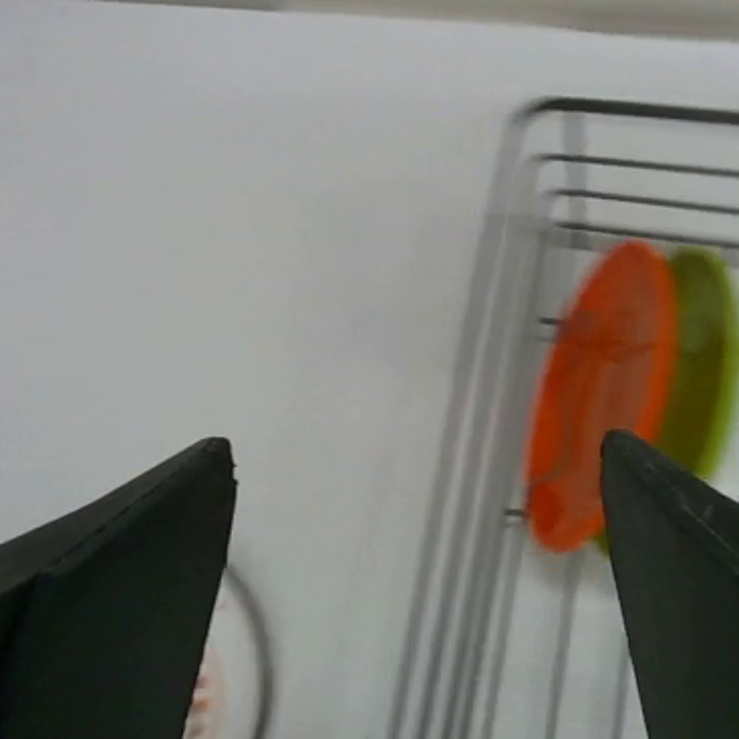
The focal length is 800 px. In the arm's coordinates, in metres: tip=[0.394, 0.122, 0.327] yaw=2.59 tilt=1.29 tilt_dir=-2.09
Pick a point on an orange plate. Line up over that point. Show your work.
Orange plate: at (599, 399)
Going straight down, the gripper lands at: (508, 611)
Offset right in the image ≈ 0.049 m
Offset up in the image ≈ 0.078 m
Image right, in the arm's axes = (cos(yaw), sin(yaw)) = (cos(2.59), sin(2.59)) = (-0.852, 0.524)
Image up, in the arm's axes = (-sin(yaw), cos(yaw)) = (-0.524, -0.852)
Move = offset right × image right + offset up × image up = 0.049 × (-0.852, 0.524) + 0.078 × (-0.524, -0.852) = (-0.083, -0.041) m
Target = tip + move = (0.394, 0.122) + (-0.083, -0.041) = (0.311, 0.081) m
Length of the move = √((-0.083)² + (-0.041)²) = 0.093 m
Lined up before the move (within 0.02 m)? 0.093 ≥ 0.02, so no
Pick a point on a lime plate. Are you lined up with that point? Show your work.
Lime plate: at (711, 353)
Going straight down, the gripper lands at: (508, 611)
Offset right in the image ≈ 0.090 m
Offset up in the image ≈ 0.079 m
Image right, in the arm's axes = (cos(yaw), sin(yaw)) = (cos(2.59), sin(2.59)) = (-0.852, 0.524)
Image up, in the arm's axes = (-sin(yaw), cos(yaw)) = (-0.524, -0.852)
Move = offset right × image right + offset up × image up = 0.090 × (-0.852, 0.524) + 0.079 × (-0.524, -0.852) = (-0.118, -0.020) m
Target = tip + move = (0.394, 0.122) + (-0.118, -0.020) = (0.276, 0.102) m
Length of the move = √((-0.118)² + (-0.020)²) = 0.120 m
Lined up (within 0.02 m)? 0.120 ≥ 0.02, so no
